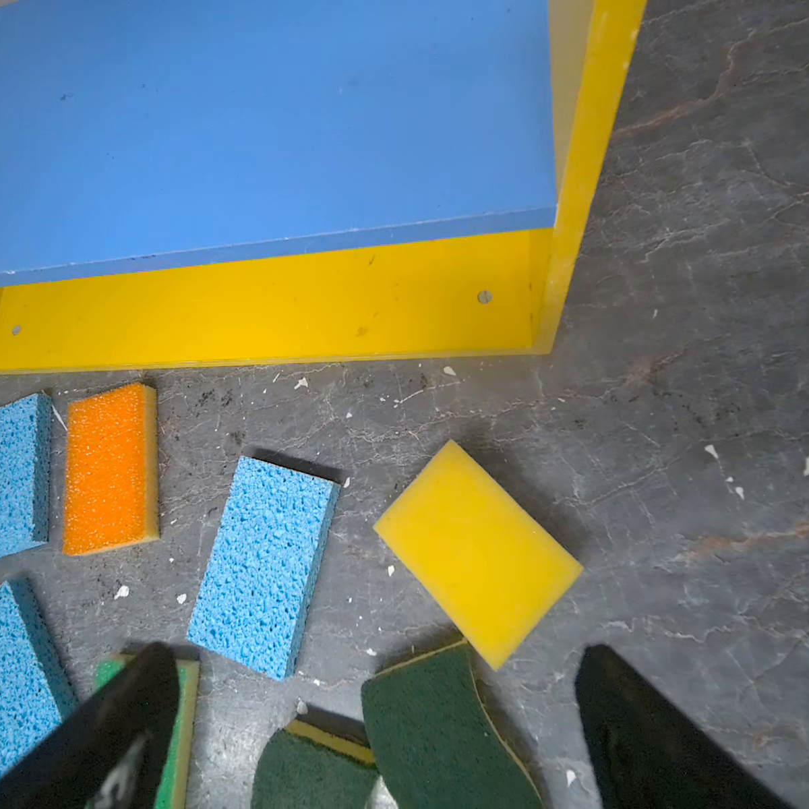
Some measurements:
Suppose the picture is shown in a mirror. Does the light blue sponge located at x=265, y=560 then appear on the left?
no

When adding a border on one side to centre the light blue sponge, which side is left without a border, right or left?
right

